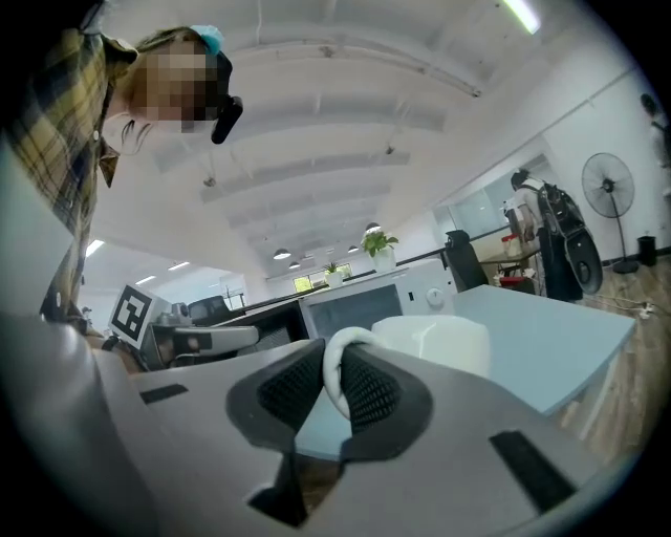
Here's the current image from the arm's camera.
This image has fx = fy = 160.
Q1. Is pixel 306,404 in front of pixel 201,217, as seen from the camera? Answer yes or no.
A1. Yes.

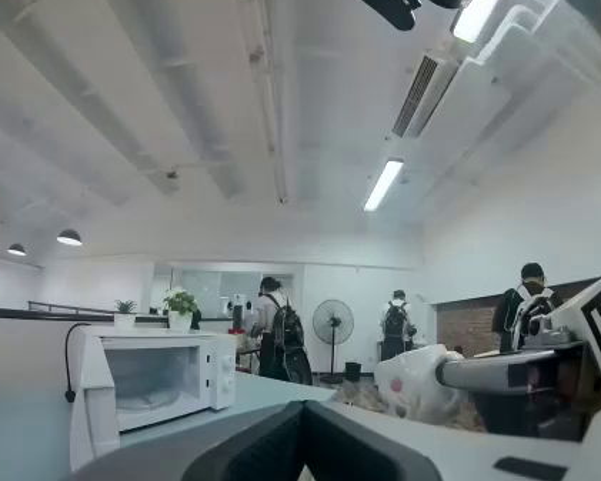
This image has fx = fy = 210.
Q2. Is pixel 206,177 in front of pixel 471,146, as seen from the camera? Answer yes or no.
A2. No.

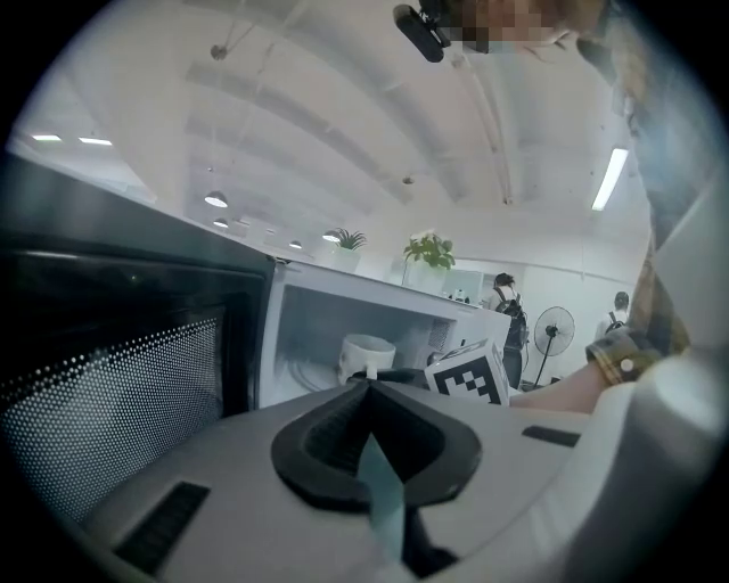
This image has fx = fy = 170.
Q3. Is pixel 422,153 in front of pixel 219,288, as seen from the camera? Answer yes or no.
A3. No.

